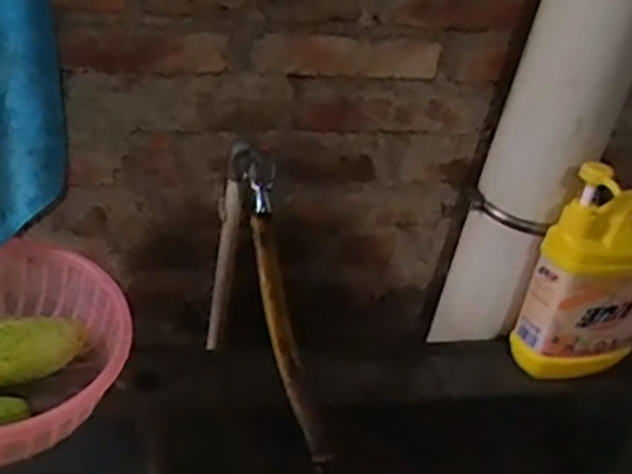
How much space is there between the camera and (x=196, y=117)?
78.0 cm

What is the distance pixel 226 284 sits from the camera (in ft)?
2.814

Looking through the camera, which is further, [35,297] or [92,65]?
[35,297]

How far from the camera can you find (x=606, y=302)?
32.71 inches

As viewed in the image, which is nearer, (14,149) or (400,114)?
(14,149)

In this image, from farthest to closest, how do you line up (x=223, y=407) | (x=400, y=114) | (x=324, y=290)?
1. (x=324, y=290)
2. (x=400, y=114)
3. (x=223, y=407)

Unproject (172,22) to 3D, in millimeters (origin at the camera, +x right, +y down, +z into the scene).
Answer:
(-143, -214, 706)

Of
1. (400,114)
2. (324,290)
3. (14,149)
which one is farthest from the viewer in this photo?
(324,290)

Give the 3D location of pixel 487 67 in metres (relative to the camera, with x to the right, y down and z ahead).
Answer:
(0.197, -0.198, 0.868)

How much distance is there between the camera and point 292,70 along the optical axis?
790mm

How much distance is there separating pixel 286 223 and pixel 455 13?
312mm

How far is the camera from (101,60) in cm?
71.6

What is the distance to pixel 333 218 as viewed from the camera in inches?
36.41

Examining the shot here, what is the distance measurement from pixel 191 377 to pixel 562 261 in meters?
0.405

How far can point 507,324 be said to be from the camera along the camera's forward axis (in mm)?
895

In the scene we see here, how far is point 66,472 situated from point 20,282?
0.696 feet

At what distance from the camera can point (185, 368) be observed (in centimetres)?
78.7

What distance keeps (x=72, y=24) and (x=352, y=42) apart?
30.0cm

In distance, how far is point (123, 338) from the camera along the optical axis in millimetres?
694

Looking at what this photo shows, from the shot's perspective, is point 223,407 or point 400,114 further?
point 400,114

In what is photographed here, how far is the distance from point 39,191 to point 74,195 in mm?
70

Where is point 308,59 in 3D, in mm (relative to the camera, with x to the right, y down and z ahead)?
(-8, -194, 791)

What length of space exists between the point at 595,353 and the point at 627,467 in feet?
0.516
